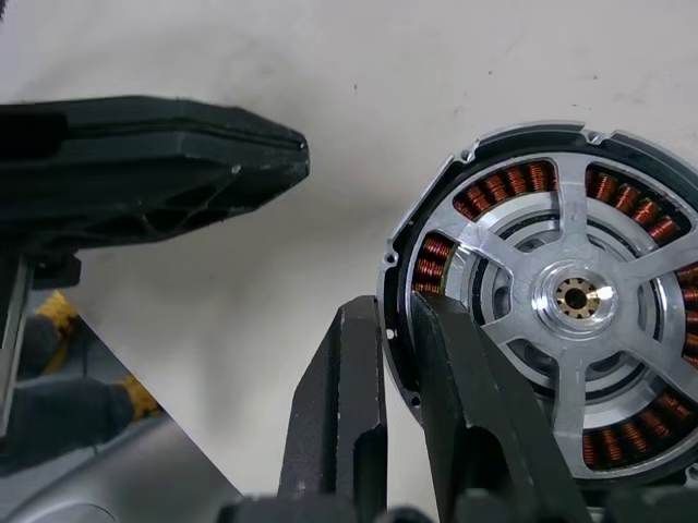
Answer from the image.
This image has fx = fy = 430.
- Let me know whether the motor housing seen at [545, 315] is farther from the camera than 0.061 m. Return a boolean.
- True
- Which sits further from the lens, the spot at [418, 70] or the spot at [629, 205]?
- The spot at [418, 70]
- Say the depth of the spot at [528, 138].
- 0.095 m
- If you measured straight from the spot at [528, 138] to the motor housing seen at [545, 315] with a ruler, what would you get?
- 0.039 m
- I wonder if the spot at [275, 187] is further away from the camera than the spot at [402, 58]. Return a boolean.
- False
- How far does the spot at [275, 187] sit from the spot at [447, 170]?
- 0.043 m
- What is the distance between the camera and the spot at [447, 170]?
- 0.098 m
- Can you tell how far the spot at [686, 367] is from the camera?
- 0.085 m
